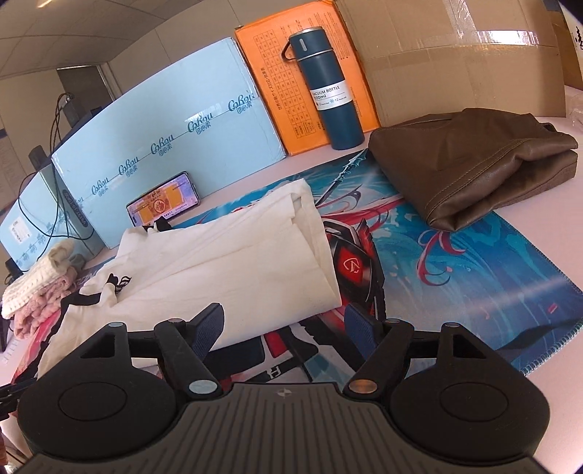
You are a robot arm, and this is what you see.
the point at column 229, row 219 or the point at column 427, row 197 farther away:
The point at column 229, row 219
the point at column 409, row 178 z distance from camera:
8.7 inches
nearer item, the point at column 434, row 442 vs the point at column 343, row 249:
The point at column 434, row 442
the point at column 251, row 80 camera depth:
17.0 inches
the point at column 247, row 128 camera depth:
18.7 inches
